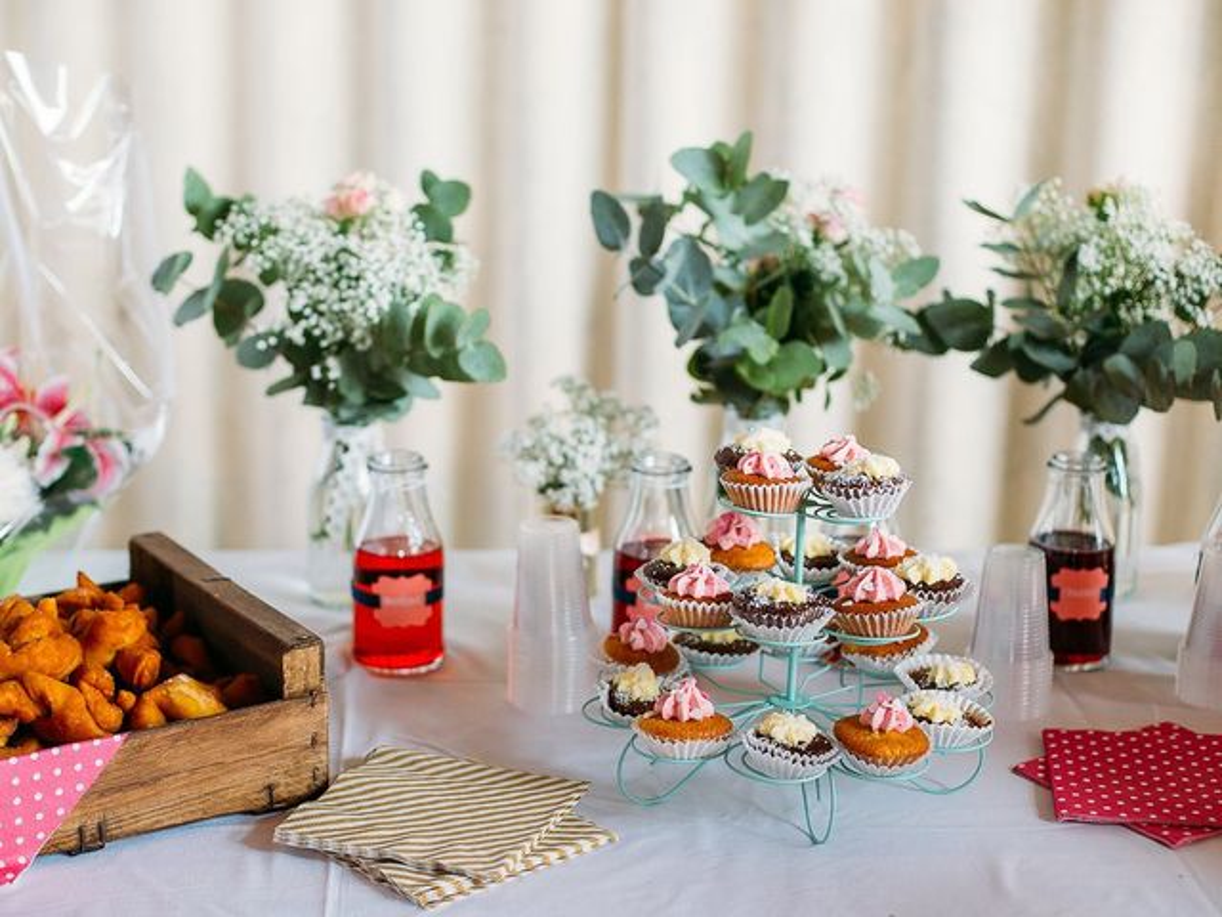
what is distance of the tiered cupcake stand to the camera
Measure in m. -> 1.57 m.
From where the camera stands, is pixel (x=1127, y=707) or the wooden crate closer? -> The wooden crate.
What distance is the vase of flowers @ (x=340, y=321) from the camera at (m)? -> 1.79 m.
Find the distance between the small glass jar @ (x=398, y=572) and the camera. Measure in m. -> 1.73 m.
